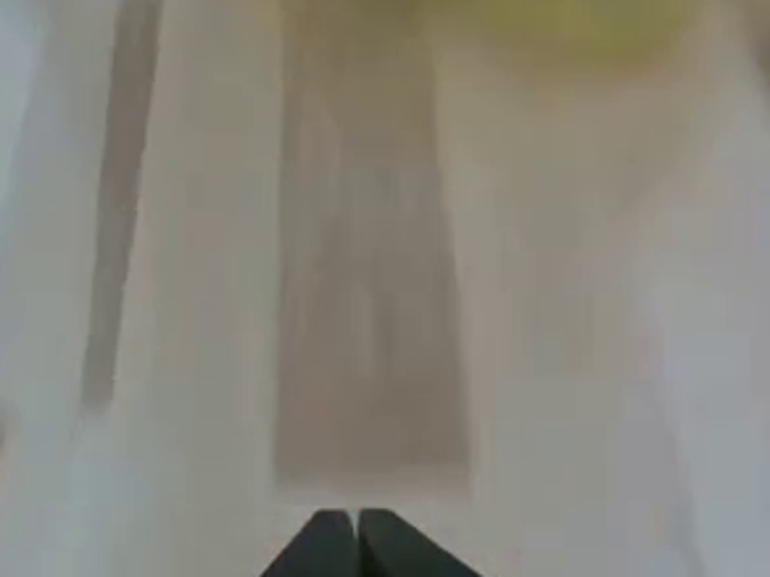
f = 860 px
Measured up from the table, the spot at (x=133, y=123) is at 0 inches.
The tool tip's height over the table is 3 inches.
